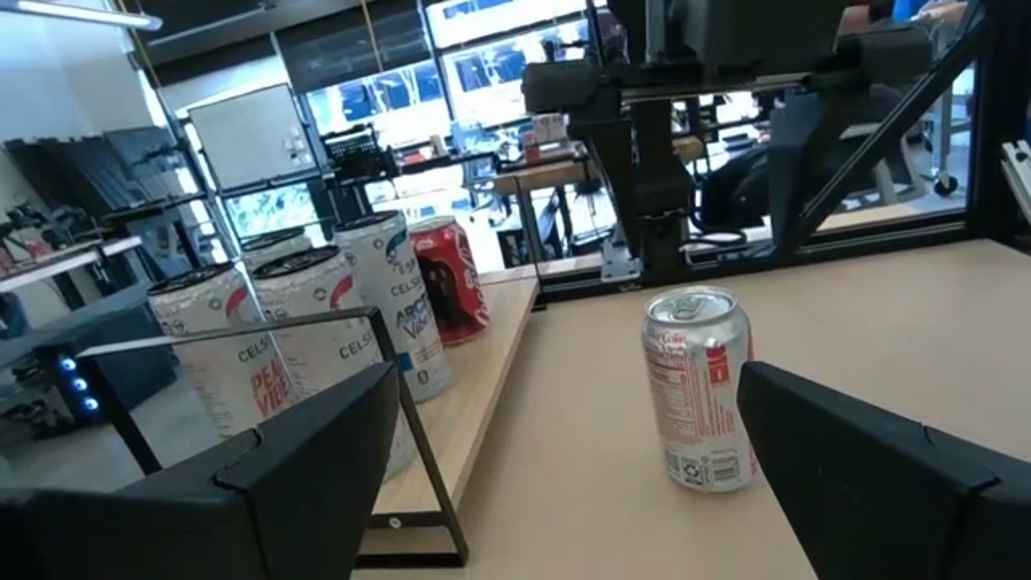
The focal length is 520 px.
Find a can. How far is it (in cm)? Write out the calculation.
Pixel: (701, 410)
Edges: (692, 285), (708, 491)
Apparent size = √((708 − 692)² + (491 − 285)²) = 207 px
Real size ≈ 13.6 cm
Distance from the camera = focal length × real size ÷ apparent size = 520 × 13.6 ÷ 207 = 34.2 cm
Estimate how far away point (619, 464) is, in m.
0.395
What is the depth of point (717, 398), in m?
0.309
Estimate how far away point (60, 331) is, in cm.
273.8
